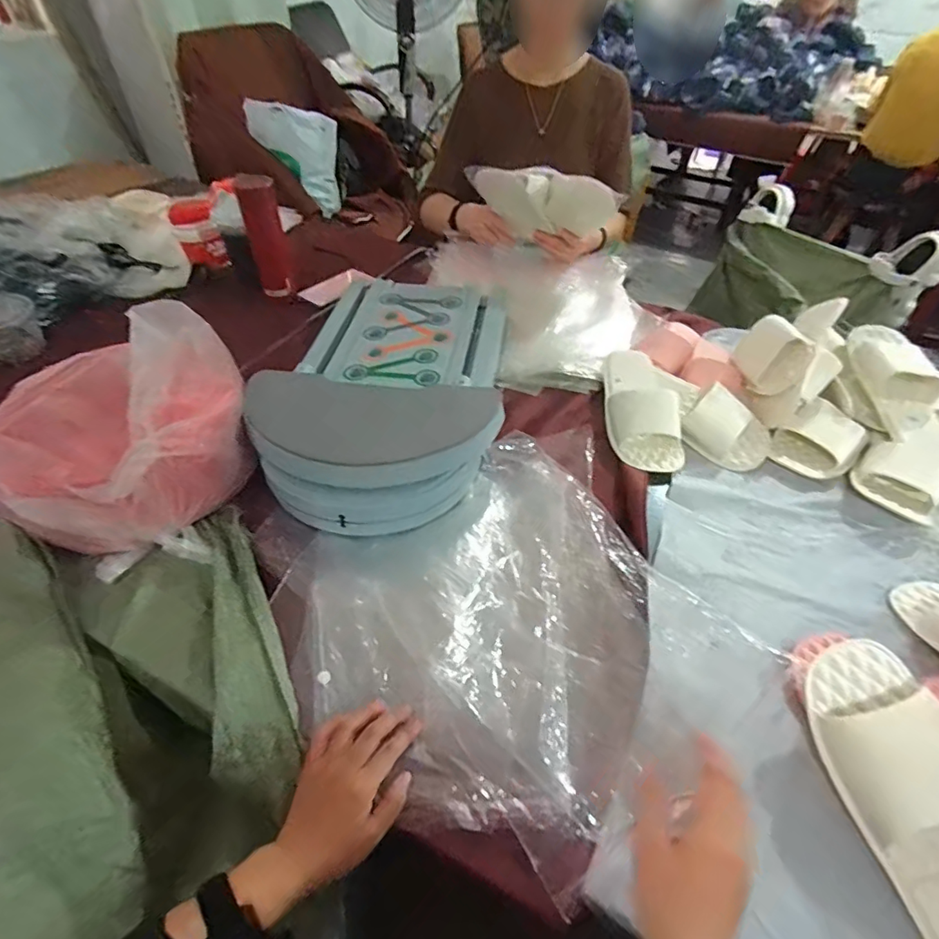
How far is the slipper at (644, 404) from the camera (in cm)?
78.0
